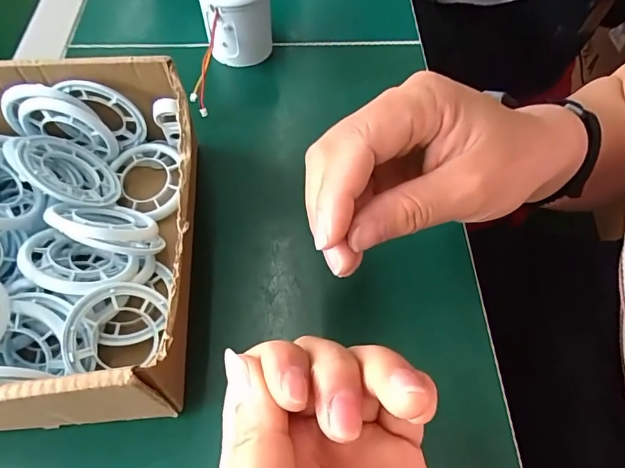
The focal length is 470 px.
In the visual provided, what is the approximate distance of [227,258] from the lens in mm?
290

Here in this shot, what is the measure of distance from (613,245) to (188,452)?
36.8cm

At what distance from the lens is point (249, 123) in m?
0.37

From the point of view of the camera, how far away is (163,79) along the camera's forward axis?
290 millimetres

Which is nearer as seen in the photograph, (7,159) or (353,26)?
(7,159)

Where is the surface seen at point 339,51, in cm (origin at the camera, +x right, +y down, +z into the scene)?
(2.3, -15.5, 41.1)

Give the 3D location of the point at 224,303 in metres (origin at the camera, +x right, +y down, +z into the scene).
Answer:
(-0.051, 0.040, 0.270)

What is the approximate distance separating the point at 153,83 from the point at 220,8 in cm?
9.7

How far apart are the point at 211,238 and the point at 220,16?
0.569ft

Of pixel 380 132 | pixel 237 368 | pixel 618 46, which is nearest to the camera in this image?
pixel 237 368

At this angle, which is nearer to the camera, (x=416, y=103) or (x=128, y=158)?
(x=416, y=103)

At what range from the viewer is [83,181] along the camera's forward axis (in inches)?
12.08

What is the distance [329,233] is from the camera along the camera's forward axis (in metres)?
0.18

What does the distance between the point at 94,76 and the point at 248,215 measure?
12.2 centimetres

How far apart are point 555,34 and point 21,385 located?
75.4cm

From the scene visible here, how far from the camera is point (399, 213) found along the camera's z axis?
19.5 centimetres

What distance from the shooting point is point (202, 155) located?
0.34 m

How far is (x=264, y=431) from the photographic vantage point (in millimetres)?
149

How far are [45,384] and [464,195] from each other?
0.18m

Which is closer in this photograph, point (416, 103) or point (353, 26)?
point (416, 103)

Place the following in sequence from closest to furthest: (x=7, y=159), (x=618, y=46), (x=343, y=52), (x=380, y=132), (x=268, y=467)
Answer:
(x=268, y=467) → (x=380, y=132) → (x=7, y=159) → (x=343, y=52) → (x=618, y=46)

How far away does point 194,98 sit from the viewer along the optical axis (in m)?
0.35

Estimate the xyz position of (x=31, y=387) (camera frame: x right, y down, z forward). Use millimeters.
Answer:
(-105, 58, 174)
